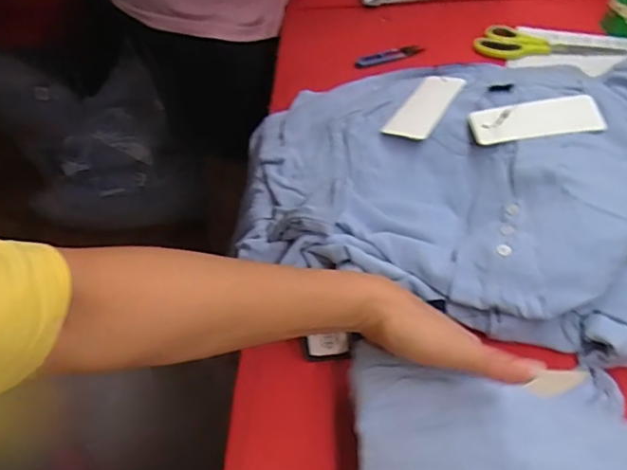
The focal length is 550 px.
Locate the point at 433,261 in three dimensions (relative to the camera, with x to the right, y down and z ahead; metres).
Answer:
(0.106, 0.023, 0.489)

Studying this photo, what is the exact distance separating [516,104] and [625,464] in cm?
34.8

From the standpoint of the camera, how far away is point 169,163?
156.0cm

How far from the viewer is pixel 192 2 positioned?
0.794 m

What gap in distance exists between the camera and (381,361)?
1.342 feet

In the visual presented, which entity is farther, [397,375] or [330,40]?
[330,40]

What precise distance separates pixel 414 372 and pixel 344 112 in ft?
1.077

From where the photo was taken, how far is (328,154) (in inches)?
23.08

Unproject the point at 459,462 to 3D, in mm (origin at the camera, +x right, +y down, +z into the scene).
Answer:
(90, 141, 351)

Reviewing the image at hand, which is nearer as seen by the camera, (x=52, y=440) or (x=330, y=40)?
(x=330, y=40)

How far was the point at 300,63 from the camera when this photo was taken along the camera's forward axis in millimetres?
919

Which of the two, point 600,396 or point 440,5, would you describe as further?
point 440,5

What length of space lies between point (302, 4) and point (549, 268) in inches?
23.30

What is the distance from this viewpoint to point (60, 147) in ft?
4.632

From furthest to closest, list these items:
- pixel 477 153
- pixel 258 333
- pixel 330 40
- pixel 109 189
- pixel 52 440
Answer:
pixel 109 189 → pixel 52 440 → pixel 330 40 → pixel 477 153 → pixel 258 333

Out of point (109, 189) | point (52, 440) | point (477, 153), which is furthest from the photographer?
point (109, 189)

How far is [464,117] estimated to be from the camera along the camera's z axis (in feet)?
1.886

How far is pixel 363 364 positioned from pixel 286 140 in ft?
1.020

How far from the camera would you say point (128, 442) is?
1.043m

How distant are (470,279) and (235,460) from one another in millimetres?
241

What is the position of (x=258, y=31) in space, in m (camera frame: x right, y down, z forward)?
(-0.086, -0.318, 0.842)

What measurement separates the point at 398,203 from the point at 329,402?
0.200 meters

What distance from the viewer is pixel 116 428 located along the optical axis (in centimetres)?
104.6
